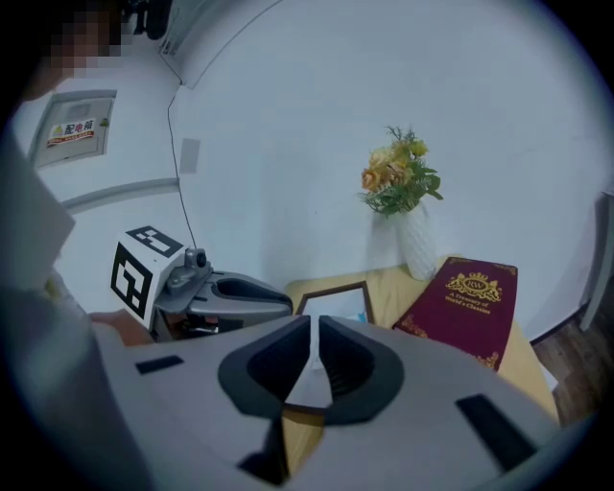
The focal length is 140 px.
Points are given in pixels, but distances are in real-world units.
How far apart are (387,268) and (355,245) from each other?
117mm

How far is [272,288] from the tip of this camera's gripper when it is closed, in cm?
8.4

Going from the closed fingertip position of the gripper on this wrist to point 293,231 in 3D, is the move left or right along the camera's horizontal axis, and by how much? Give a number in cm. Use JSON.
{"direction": "left", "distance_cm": 5.1}

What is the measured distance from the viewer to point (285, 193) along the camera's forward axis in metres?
0.471

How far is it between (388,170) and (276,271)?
53.8 cm

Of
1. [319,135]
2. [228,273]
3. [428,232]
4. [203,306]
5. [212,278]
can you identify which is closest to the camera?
[203,306]

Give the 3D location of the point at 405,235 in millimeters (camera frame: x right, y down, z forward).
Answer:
(206, -18, 278)

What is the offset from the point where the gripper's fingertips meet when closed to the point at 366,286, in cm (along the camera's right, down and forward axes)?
(10.1, 1.7, 12.1)

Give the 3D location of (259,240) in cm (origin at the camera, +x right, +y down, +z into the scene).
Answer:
(-21.0, -1.6, 58.8)

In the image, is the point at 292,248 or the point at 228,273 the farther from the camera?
the point at 292,248

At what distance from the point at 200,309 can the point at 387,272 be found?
1.384ft

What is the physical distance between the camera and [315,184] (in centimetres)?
41.9

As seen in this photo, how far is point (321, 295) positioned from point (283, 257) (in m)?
0.325

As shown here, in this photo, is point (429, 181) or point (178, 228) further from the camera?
point (178, 228)

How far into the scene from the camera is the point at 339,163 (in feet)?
1.211

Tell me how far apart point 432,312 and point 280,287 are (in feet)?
1.846

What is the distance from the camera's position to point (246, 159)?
0.497m

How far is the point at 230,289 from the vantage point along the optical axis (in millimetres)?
165

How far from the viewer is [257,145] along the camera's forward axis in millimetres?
457

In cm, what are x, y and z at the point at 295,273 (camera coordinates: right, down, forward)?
(-5.7, 11.8, 56.3)

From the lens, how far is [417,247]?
0.260 m

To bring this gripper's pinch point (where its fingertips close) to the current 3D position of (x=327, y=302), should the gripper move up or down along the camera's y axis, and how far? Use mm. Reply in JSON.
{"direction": "down", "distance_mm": 59}

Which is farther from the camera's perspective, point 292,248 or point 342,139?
point 292,248

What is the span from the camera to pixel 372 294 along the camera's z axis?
12.84 inches

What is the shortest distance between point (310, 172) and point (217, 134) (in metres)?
0.549

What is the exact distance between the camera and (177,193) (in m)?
0.618

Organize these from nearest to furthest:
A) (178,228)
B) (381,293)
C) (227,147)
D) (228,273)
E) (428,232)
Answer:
(228,273)
(428,232)
(381,293)
(227,147)
(178,228)
